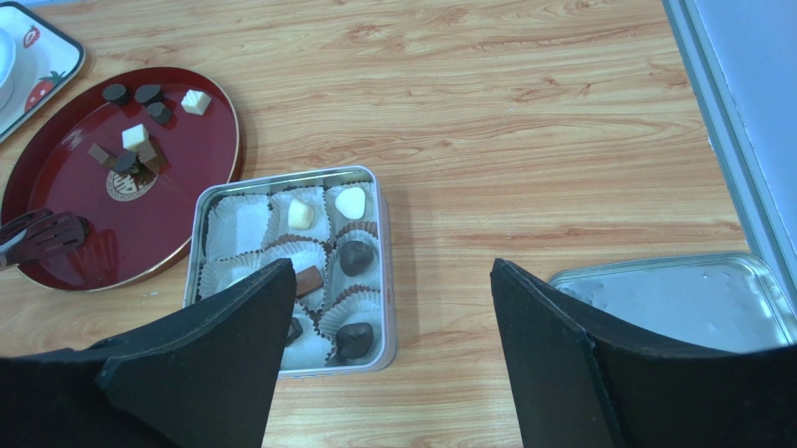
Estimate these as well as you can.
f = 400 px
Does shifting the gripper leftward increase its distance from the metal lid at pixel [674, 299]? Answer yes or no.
yes

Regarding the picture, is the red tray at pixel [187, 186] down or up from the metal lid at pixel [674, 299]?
up

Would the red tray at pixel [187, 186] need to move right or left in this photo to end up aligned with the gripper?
right

